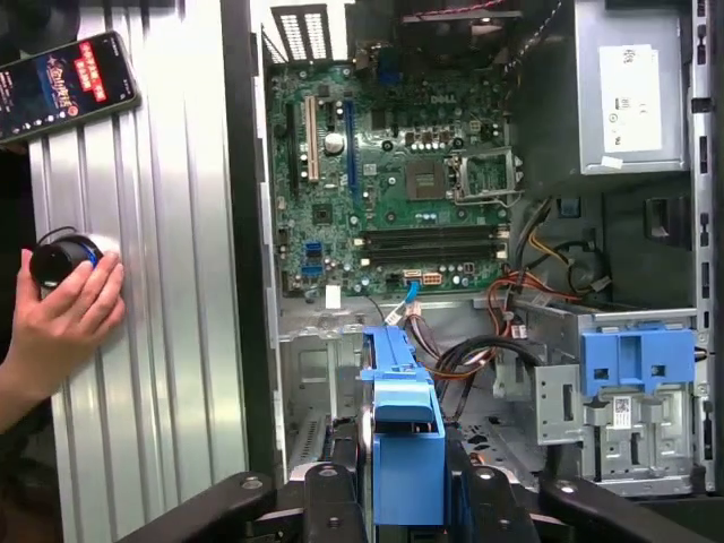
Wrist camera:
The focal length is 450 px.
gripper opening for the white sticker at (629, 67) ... 0.044 meters
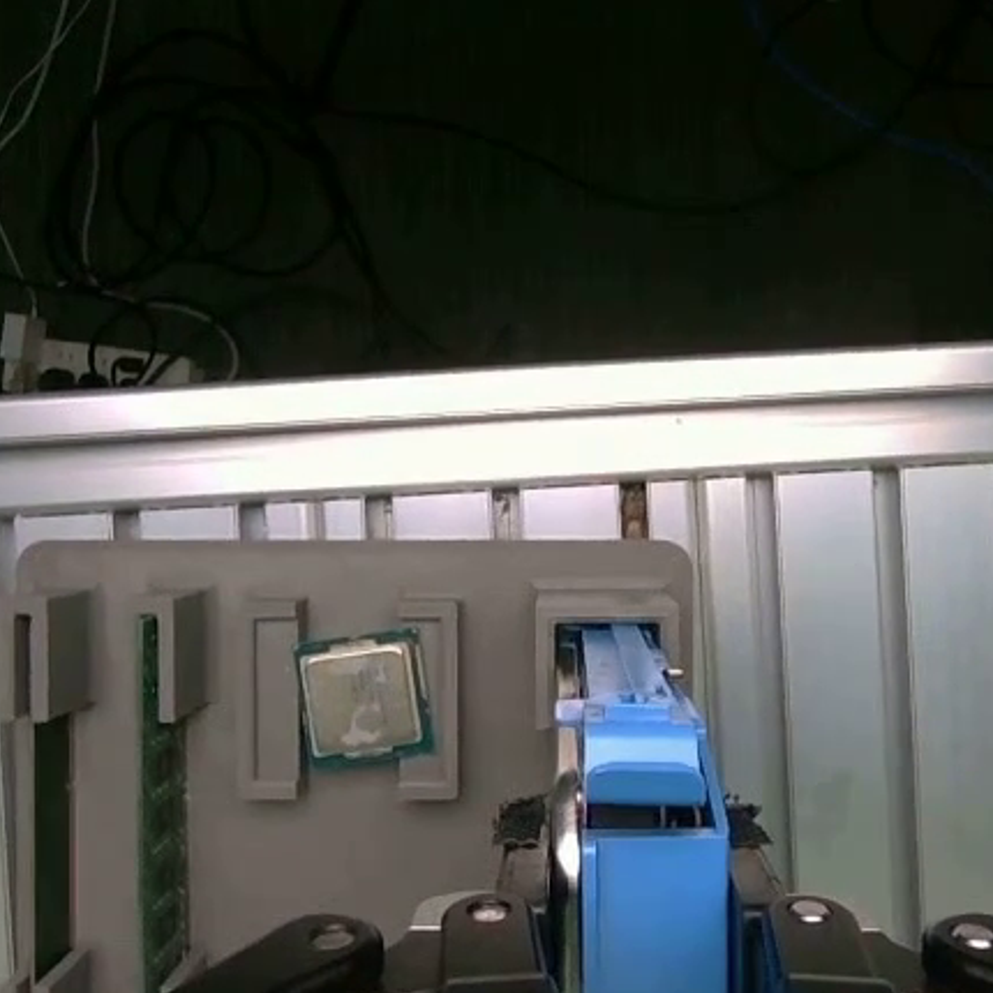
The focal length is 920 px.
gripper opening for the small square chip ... 0.036 meters
